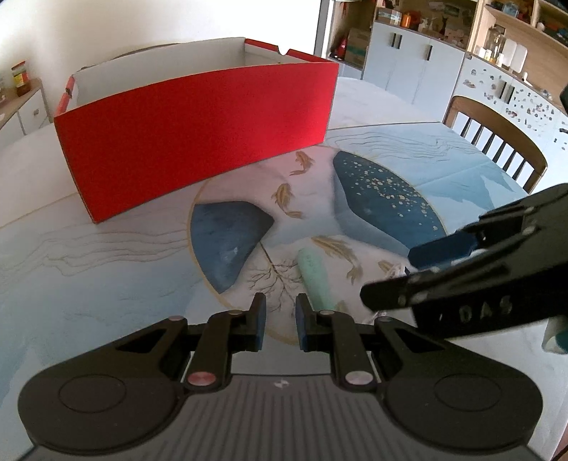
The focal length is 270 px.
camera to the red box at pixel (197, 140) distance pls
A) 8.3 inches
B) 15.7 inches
A
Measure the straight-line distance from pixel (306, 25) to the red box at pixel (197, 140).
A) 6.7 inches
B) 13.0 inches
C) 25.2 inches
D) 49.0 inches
D
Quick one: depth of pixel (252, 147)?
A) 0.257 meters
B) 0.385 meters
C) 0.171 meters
A
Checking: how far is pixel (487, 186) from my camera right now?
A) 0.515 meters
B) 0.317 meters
B
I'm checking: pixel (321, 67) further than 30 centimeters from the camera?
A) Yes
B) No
B
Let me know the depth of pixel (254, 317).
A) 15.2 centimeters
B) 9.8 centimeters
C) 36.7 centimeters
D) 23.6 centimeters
B
